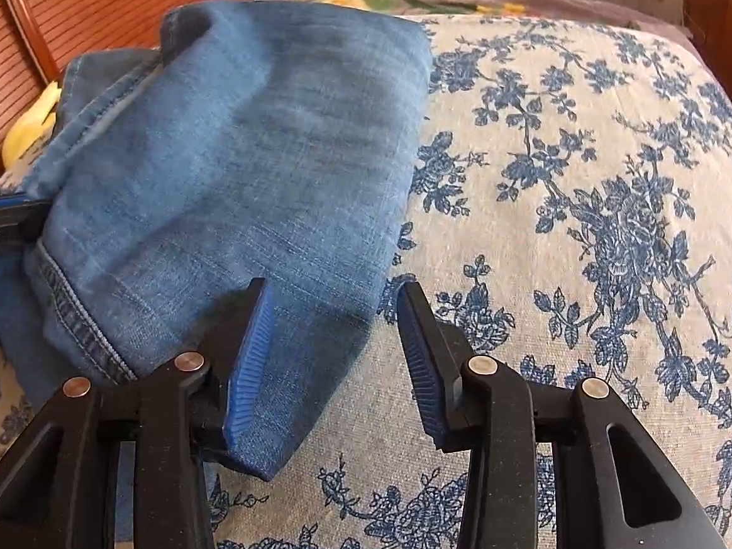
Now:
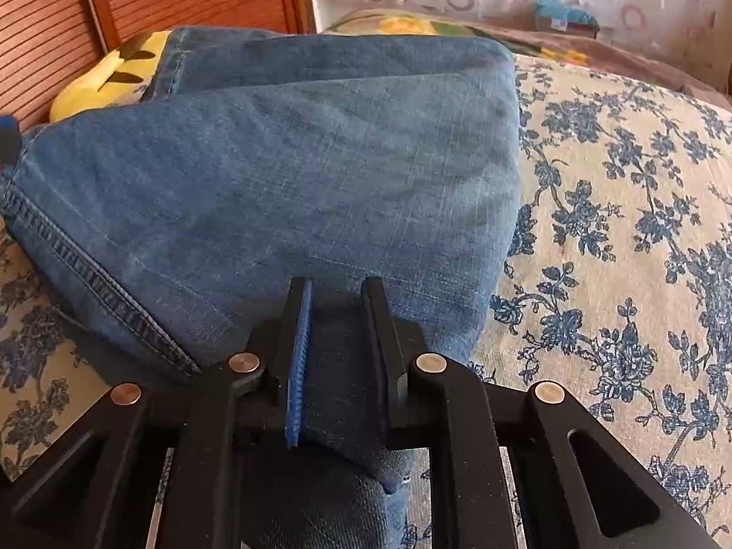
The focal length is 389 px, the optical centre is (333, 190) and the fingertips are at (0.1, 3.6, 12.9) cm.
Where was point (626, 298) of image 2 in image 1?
[476, 255]
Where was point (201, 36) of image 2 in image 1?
[92, 62]
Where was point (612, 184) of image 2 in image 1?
[480, 131]
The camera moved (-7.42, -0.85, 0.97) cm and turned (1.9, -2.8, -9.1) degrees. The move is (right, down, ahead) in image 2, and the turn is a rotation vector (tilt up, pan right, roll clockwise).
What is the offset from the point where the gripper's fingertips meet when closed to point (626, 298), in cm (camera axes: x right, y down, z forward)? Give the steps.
Same point in image 1: (476, 255)
Lens distortion: too large to triangulate
Depth: about 13.6 cm
Right of the camera: about 13.5 cm
Down from the camera: about 5.0 cm
Offset = (right, down, depth) - fingertips = (13.5, 5.0, 13.6) - (0.1, 3.6, 12.9) = (13.4, 1.4, 0.7) cm
Between the fingers? no
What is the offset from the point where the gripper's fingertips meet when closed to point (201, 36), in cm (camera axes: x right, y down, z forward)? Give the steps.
Same point in image 1: (92, 62)
Lens distortion: too large to triangulate
Depth: about 29.2 cm
Right of the camera: about -11.0 cm
Down from the camera: about -12.8 cm
Offset = (right, down, depth) - fingertips = (-11.0, -12.8, 29.2) - (0.1, 3.6, 12.9) = (-11.1, -16.4, 16.3) cm
Between the fingers? no
